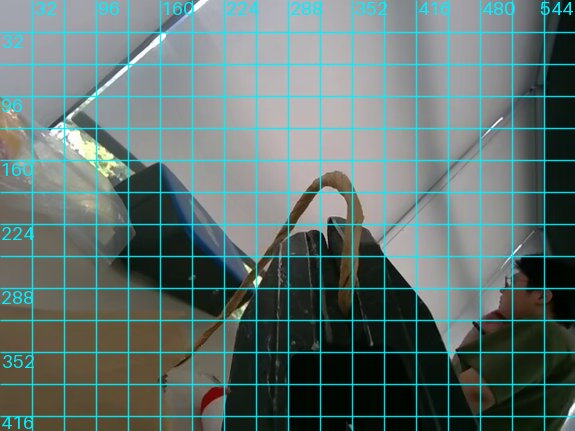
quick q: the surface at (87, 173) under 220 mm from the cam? No
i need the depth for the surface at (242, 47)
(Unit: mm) Approximately 898 mm
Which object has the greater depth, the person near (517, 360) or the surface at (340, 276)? The person near (517, 360)
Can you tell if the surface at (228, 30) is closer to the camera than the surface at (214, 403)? No
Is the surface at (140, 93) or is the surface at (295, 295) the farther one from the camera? The surface at (140, 93)
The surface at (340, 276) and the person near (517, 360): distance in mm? Approximately 1113 mm
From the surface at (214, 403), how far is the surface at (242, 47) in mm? Approximately 819 mm
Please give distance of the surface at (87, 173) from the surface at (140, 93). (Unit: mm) Approximately 441 mm
